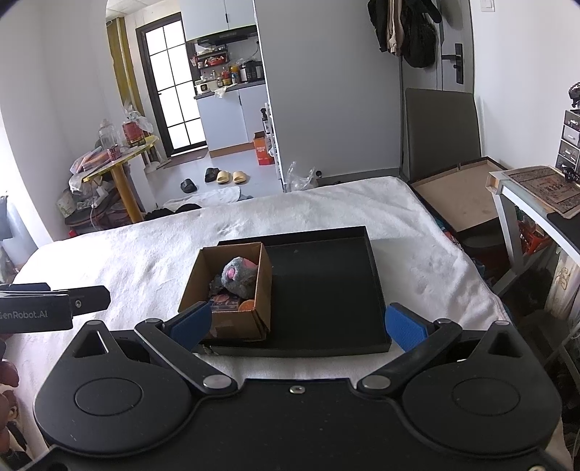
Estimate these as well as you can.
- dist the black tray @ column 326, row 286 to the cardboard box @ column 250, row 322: 7.6 in
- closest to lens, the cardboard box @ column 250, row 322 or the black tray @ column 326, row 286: the cardboard box
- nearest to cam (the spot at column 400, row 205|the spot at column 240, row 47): the spot at column 400, row 205
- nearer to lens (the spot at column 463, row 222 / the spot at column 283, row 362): the spot at column 283, row 362
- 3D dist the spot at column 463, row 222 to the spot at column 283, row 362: 23.7 in
